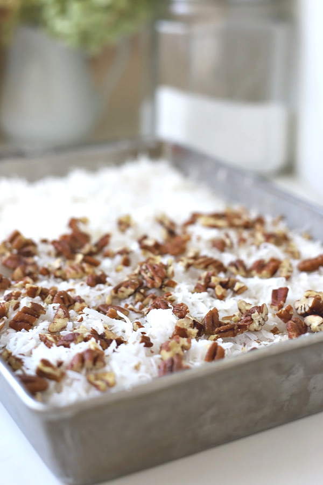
The real-world length of the chopped pecan @ x=27, y=317 comes to approximately two centimetres.
Side to side, the width of the chopped pecan @ x=27, y=317 is about one centimetre.
